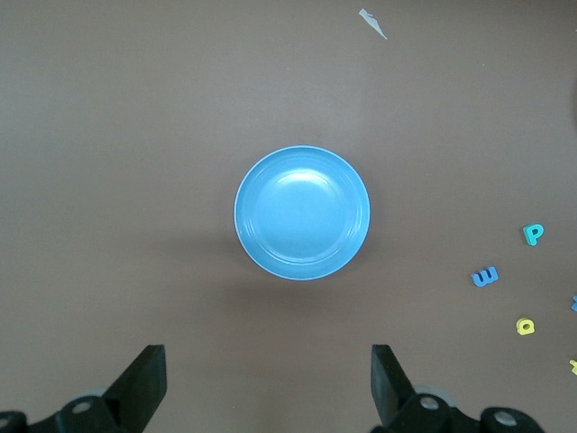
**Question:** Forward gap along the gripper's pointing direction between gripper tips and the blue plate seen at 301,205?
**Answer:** 36.6 centimetres.

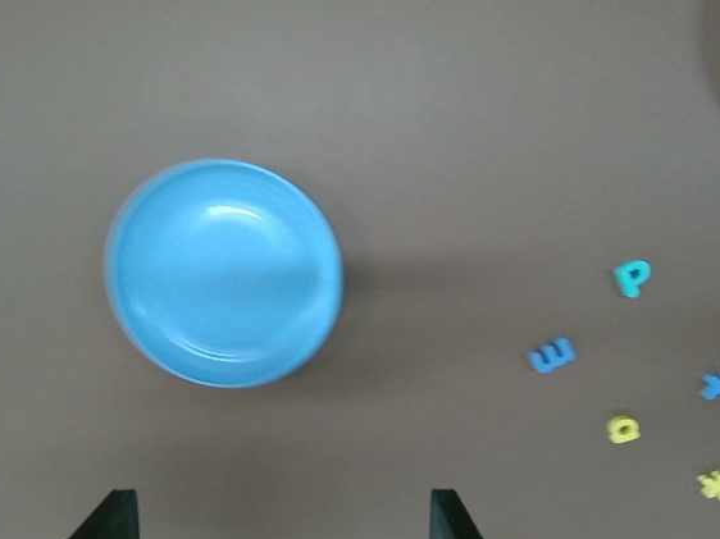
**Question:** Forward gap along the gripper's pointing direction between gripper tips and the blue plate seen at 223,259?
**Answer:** 28.3 centimetres.

